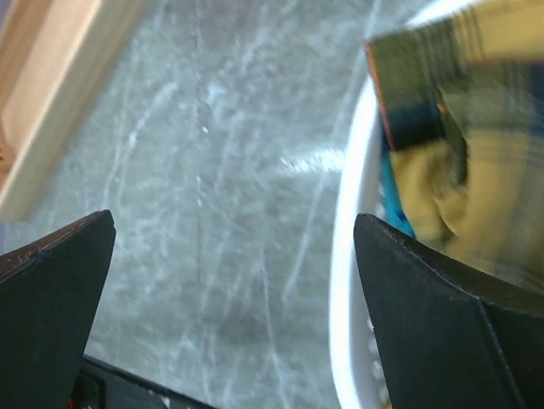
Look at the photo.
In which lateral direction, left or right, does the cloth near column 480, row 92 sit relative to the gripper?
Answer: Pretty sure it's right.
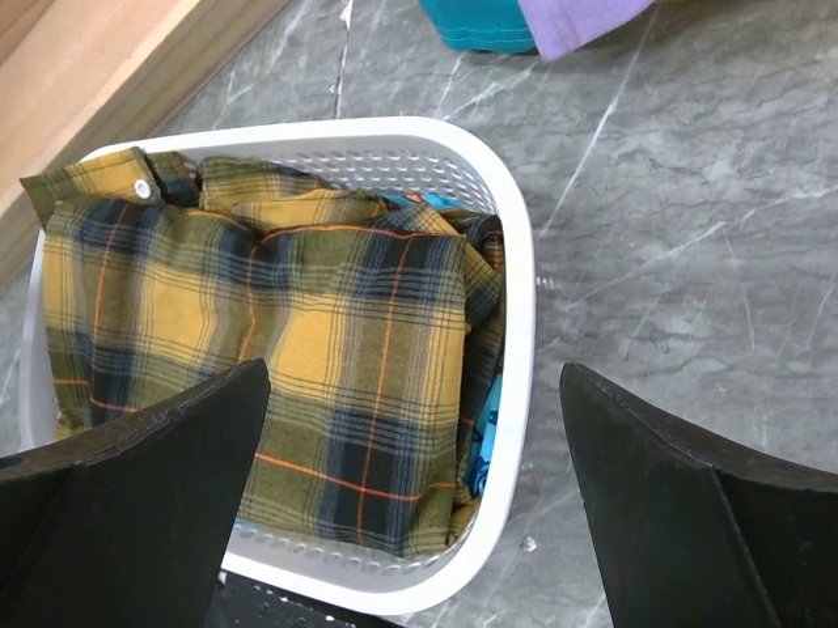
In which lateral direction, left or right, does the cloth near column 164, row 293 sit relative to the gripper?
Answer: Pretty sure it's left.
